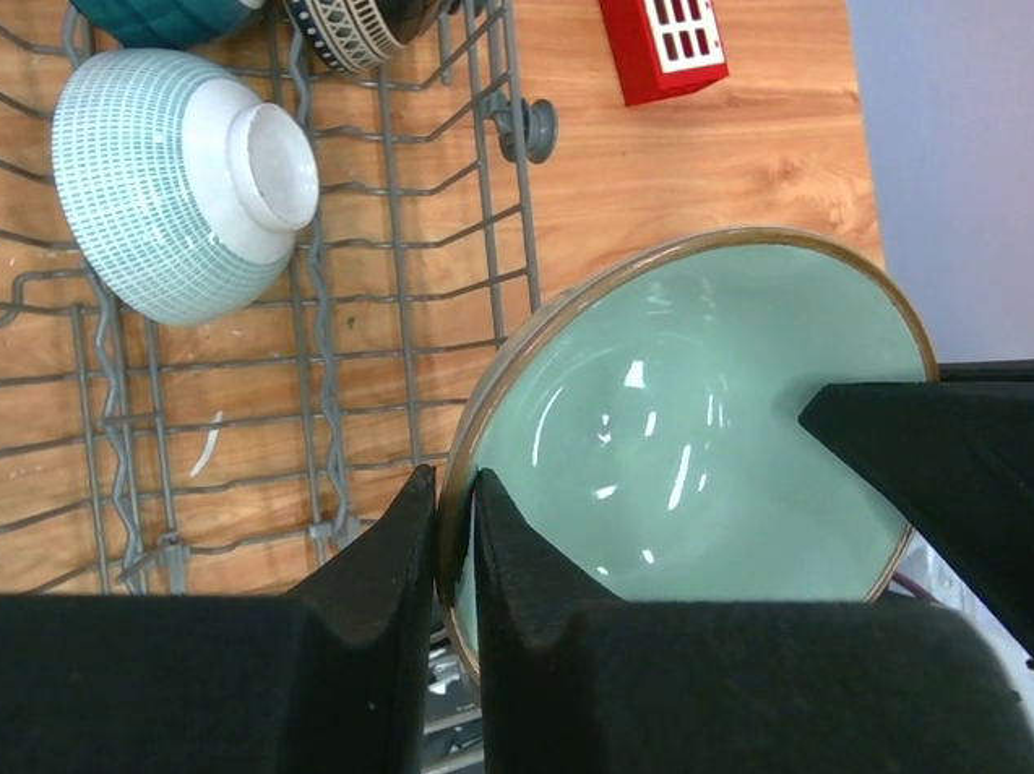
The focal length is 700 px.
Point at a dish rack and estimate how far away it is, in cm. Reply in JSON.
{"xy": [0, 412], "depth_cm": 30.2}
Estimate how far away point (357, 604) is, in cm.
7.8
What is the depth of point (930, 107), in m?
0.559
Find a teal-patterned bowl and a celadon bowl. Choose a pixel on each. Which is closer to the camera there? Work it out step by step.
Teal-patterned bowl: pixel (182, 158), depth ≈ 24.6 cm
Celadon bowl: pixel (641, 396), depth ≈ 17.6 cm
Compare the depths: 17.6 < 24.6
Closer: celadon bowl
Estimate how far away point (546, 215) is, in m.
0.427
